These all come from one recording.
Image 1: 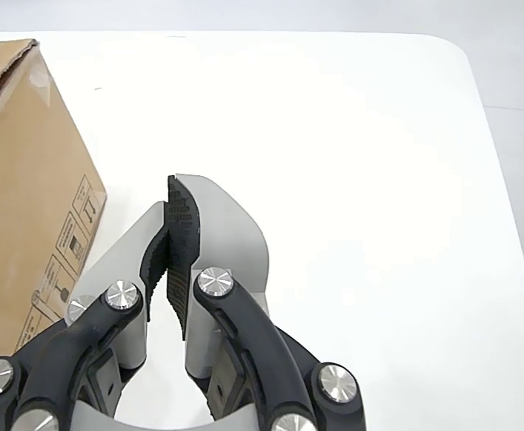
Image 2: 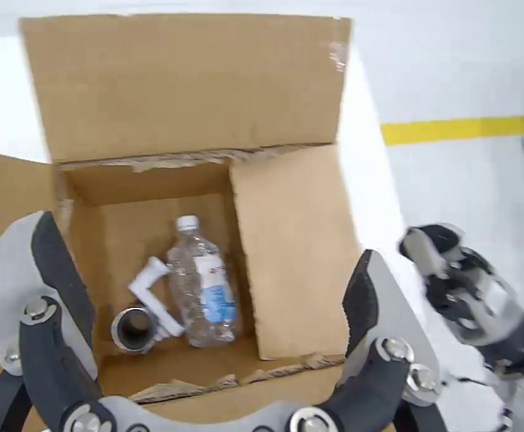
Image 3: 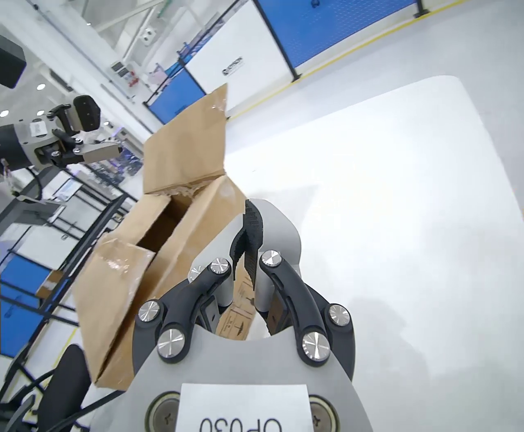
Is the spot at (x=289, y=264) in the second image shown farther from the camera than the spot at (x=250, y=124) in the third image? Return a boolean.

False

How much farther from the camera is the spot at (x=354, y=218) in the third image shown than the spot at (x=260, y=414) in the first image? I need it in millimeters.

209 mm.

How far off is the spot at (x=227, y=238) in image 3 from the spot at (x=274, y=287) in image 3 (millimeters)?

Approx. 37 mm.

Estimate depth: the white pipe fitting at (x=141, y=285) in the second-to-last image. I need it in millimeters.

Approx. 377 mm.

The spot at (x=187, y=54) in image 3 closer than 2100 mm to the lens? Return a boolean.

False

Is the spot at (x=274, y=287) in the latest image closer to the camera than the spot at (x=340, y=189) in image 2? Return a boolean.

True

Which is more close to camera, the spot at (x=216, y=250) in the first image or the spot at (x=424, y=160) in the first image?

The spot at (x=216, y=250) in the first image.

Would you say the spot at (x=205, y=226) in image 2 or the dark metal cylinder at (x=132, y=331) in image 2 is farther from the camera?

The spot at (x=205, y=226) in image 2.

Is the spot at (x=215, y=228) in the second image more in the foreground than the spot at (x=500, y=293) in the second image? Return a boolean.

False

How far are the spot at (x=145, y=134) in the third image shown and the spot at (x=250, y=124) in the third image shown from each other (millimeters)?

Approx. 2502 mm.

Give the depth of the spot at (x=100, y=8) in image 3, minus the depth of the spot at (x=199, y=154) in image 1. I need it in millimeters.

2913 mm.

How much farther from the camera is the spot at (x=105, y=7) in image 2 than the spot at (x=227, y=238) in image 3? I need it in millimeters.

1008 mm.

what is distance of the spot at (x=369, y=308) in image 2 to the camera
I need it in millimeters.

Approx. 99 mm.

